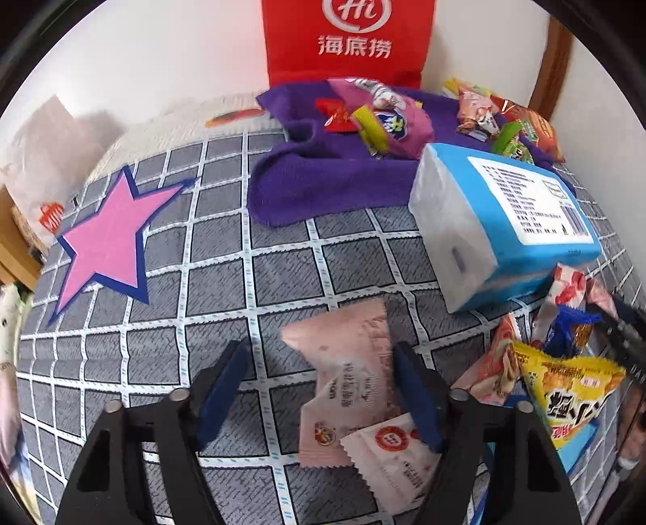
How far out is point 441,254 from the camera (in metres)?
0.131

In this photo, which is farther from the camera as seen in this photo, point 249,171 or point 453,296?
point 249,171

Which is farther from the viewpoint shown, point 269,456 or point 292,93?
point 292,93

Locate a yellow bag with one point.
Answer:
(565, 388)

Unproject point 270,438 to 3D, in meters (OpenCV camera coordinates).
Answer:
(-0.022, 0.073, 0.096)

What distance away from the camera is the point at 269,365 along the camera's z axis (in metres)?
0.113

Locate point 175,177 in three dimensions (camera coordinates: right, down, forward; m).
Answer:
(-0.134, -0.095, 0.189)

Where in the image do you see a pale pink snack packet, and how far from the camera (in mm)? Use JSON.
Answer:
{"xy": [351, 376], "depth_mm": 91}

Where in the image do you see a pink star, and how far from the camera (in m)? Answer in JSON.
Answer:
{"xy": [109, 242], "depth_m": 0.153}

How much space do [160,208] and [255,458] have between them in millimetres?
192

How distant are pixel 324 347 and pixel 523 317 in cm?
13.6

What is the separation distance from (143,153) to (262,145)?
17.3cm

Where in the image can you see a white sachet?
(390, 456)

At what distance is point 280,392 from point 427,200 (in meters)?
0.135

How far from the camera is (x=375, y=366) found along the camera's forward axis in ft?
0.313

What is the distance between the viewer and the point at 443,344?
0.117 metres

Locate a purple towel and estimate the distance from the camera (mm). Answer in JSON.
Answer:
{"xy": [323, 178], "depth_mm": 141}

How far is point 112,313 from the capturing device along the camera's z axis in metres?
0.122

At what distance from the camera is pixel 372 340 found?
0.103m

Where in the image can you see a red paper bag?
(347, 40)

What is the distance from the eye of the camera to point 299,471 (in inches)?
3.43

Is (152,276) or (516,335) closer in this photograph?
(516,335)

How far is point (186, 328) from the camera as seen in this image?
121mm
